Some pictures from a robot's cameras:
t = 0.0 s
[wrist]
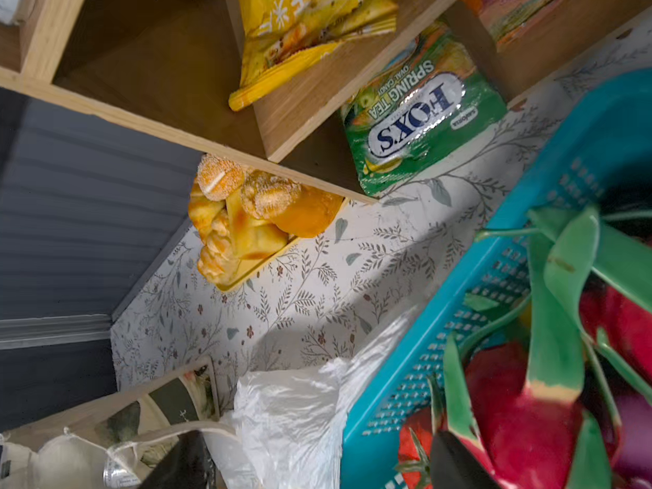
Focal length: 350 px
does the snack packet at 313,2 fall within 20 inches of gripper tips Yes
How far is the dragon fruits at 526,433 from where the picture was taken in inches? 7.5
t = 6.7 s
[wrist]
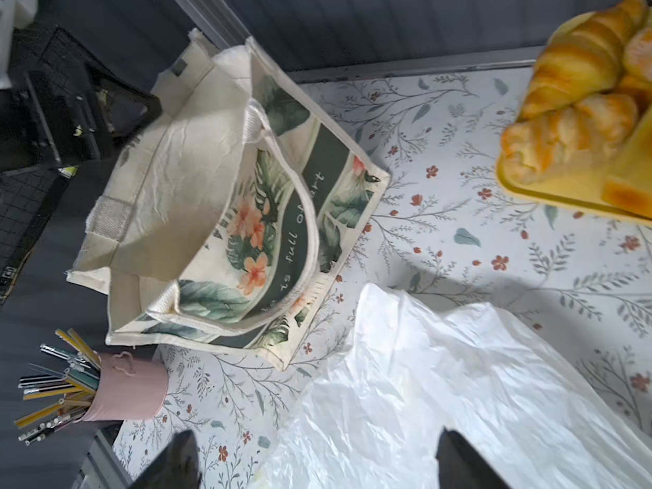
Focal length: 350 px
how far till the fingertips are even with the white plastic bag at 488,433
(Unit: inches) 4.7
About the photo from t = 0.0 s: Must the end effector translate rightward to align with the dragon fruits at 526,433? Yes
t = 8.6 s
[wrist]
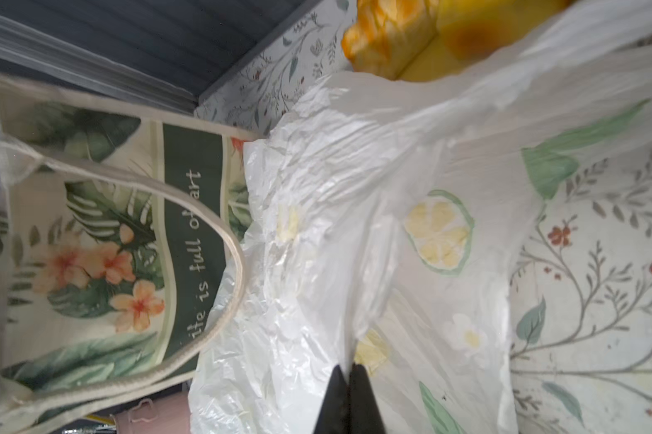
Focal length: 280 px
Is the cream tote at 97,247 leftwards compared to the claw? Yes
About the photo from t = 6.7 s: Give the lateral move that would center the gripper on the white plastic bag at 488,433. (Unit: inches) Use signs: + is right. +5.2
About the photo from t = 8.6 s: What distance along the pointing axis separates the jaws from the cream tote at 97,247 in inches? 5.3
